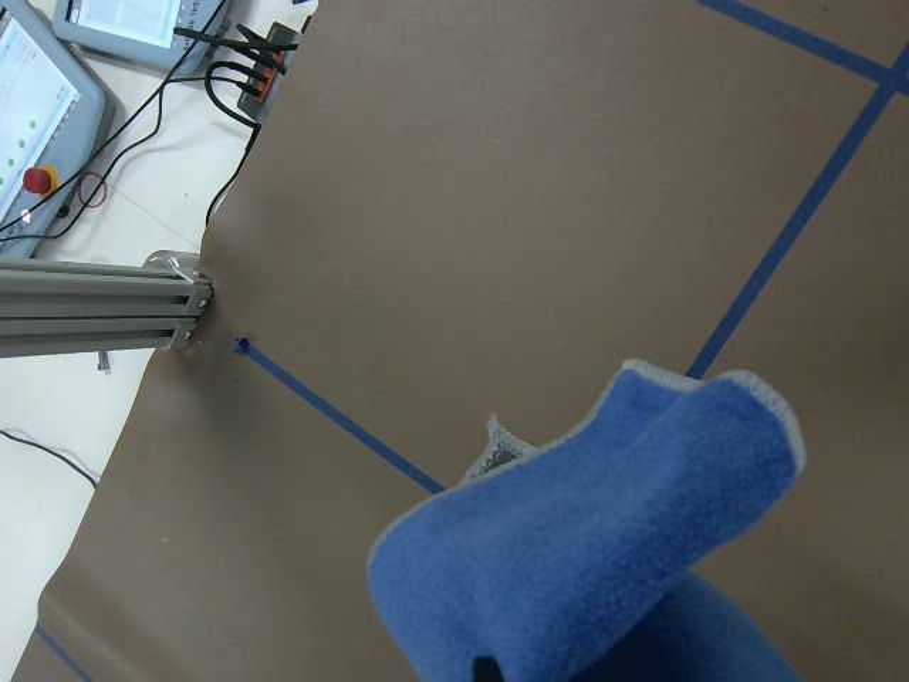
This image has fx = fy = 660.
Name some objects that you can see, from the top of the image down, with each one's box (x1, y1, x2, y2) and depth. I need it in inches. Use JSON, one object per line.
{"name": "gray control tablet", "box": [0, 0, 108, 257], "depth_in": 29.0}
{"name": "black power strip", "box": [237, 23, 303, 124], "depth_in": 25.2}

